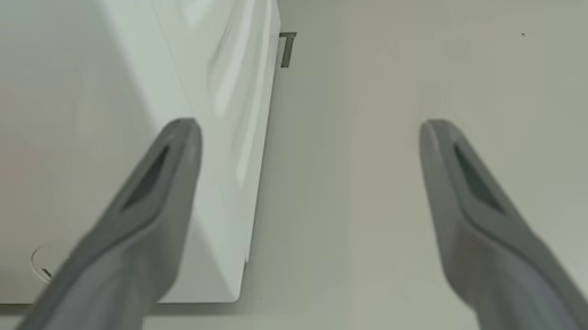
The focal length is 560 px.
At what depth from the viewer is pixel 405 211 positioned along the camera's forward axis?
57.2 centimetres

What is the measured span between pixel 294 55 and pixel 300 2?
0.13 meters

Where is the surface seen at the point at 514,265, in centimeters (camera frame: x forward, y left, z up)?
(7.6, -2.9, -1.3)

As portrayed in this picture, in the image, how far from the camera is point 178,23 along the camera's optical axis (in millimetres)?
360

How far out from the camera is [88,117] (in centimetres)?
32.5

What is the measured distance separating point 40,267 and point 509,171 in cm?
45.2

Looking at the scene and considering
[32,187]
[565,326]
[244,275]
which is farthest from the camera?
[244,275]

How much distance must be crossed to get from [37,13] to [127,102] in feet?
0.23

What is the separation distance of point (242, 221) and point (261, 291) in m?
0.07

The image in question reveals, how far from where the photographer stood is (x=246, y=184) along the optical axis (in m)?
0.54

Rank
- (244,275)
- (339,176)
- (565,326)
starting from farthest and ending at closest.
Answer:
(339,176), (244,275), (565,326)

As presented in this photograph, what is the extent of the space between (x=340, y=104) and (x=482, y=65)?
188mm

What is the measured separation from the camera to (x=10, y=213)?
405 mm

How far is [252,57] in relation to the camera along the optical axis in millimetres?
579

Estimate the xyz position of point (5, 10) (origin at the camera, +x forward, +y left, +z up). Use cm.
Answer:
(26.6, 14.2, 7.6)

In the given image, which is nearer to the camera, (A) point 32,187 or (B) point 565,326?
(B) point 565,326

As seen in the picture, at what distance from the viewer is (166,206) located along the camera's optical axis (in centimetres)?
8.4

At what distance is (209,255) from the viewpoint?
44.4 centimetres

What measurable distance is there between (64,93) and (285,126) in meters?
0.38

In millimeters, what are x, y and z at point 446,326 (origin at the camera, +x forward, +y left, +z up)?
(492, -128, -133)

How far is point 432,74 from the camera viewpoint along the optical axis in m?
0.70
